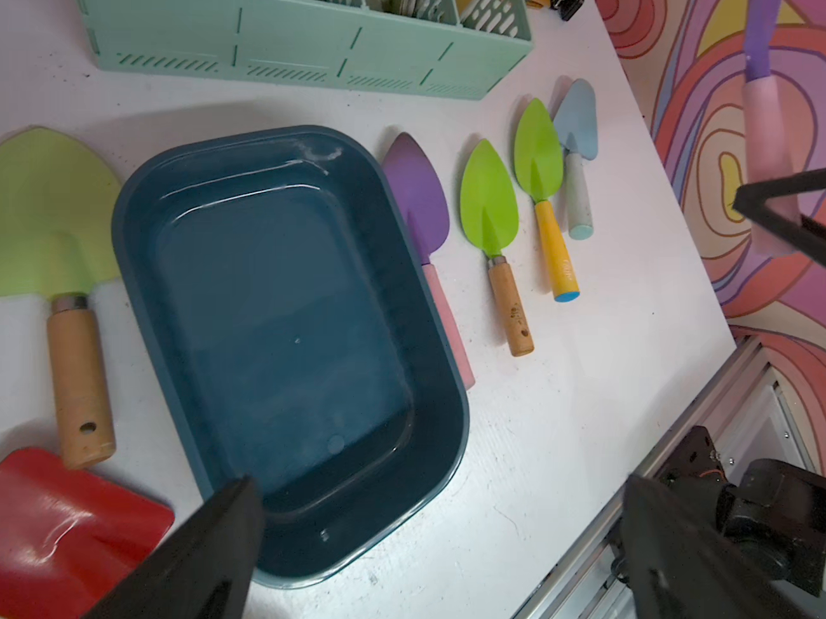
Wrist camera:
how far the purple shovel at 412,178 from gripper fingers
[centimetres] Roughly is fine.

Approximately 31 cm.

